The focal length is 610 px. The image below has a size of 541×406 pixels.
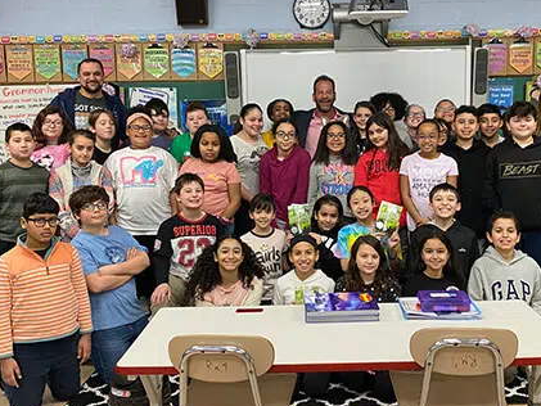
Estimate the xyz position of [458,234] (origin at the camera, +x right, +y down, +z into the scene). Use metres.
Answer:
(1.08, 0.18, 3.45)

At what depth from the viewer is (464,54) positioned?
16.7 feet

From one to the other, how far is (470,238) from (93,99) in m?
2.77

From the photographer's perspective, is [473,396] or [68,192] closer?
[473,396]

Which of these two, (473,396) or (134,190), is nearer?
(473,396)

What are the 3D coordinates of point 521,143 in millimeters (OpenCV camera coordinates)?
(1549, -369, 3650)

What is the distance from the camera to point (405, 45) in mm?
5284

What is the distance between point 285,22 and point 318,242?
2.66m

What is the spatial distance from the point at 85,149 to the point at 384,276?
1887 millimetres

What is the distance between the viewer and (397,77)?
5147mm

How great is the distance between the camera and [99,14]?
544cm

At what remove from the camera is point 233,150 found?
13.1ft

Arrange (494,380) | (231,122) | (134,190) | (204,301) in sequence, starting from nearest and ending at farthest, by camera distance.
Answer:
(494,380), (204,301), (134,190), (231,122)

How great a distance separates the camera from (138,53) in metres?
5.40

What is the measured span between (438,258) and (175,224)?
1482mm

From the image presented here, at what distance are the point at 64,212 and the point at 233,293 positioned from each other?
47.8 inches

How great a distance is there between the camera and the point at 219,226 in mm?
3565

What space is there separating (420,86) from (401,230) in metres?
1.87

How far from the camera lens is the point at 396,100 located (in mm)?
4742

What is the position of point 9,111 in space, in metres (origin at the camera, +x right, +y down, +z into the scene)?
(-2.32, -0.82, 5.55)

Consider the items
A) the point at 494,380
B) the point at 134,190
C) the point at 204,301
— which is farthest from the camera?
the point at 134,190

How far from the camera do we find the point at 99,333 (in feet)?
11.1

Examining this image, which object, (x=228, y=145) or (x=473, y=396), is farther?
(x=228, y=145)
